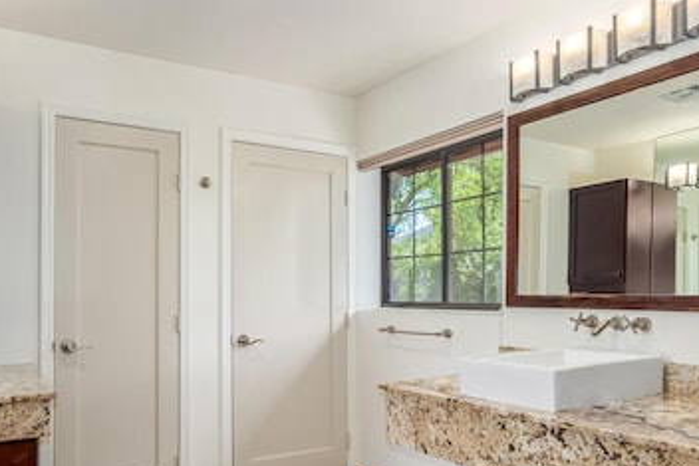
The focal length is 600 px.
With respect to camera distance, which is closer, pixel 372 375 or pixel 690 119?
pixel 690 119

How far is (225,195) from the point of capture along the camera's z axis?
341 centimetres

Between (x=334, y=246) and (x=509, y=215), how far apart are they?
125 centimetres

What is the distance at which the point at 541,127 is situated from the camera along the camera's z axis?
2713 millimetres

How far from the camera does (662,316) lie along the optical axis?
2.19 m

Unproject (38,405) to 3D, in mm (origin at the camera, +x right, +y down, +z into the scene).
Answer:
(-1158, 643, 2126)

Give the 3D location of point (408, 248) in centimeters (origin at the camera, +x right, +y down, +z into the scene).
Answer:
(34, 11, 368)

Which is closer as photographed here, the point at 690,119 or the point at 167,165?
the point at 690,119

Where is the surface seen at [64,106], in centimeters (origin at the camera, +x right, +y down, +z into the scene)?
(-143, -63, 299)

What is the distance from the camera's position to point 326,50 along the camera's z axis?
319 cm

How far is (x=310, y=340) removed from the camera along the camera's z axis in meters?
3.65

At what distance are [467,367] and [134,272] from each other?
1927 mm

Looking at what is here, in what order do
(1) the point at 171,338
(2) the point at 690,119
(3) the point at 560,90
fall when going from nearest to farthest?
(2) the point at 690,119 < (3) the point at 560,90 < (1) the point at 171,338

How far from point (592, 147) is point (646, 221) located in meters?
0.38

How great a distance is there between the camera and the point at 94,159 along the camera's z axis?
3.05m

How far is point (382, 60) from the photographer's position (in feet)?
11.0

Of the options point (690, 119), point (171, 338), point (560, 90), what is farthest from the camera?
point (171, 338)

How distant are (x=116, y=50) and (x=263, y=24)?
853 millimetres

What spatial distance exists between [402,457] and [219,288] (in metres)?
1.41

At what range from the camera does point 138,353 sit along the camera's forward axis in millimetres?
3087

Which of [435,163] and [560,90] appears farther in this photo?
[435,163]

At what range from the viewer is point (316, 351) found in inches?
144

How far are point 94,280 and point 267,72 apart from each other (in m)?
1.50
